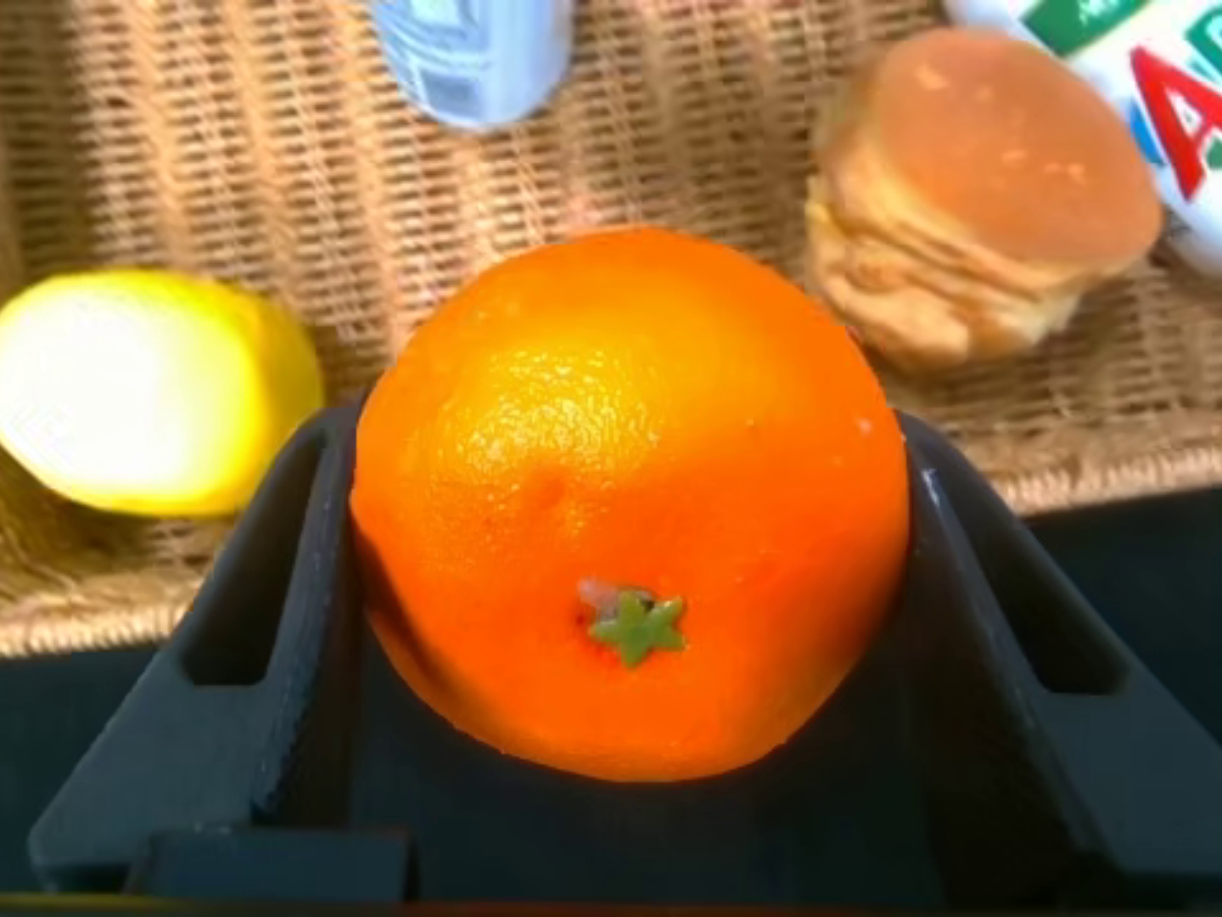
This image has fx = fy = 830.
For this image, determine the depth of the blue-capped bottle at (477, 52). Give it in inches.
7.2 in

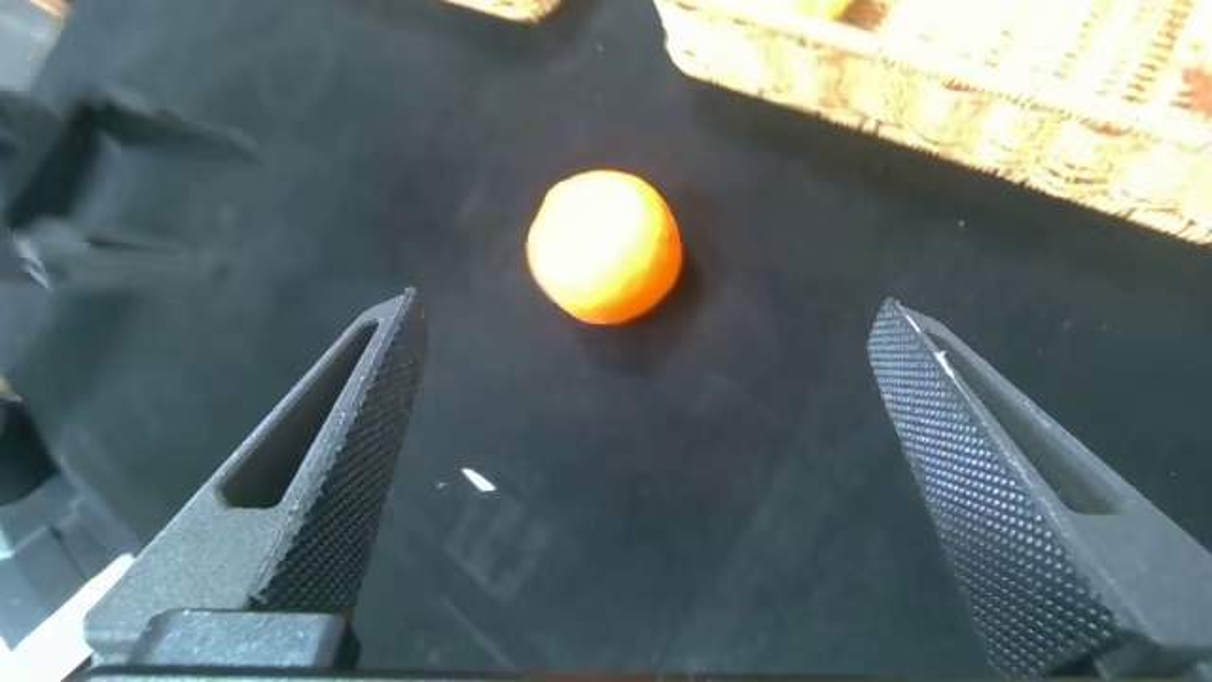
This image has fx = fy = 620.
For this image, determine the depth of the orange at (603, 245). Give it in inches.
11.2 in

